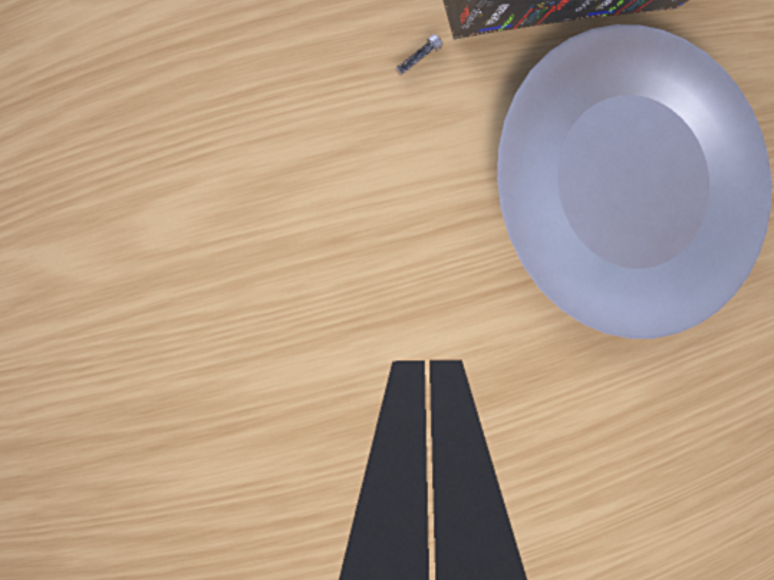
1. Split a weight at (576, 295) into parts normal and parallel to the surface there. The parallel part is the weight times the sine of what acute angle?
23 degrees
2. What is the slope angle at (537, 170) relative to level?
23 degrees
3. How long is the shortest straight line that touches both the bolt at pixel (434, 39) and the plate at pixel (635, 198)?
51 mm
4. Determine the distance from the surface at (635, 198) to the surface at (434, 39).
154 mm
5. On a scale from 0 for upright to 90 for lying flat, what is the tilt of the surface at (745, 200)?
67 degrees
